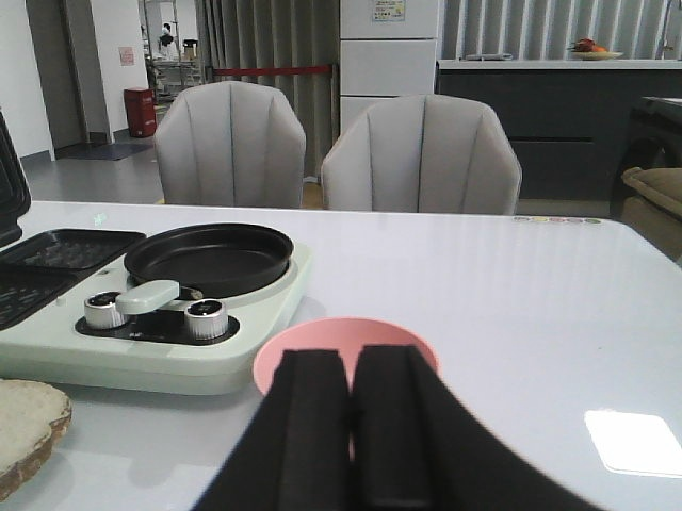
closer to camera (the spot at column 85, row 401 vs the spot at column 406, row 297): the spot at column 85, row 401
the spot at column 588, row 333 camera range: 0.530m
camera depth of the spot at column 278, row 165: 1.757m
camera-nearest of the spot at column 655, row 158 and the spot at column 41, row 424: the spot at column 41, row 424
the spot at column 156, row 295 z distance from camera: 0.394m
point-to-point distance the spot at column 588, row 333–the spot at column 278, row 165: 1.353m
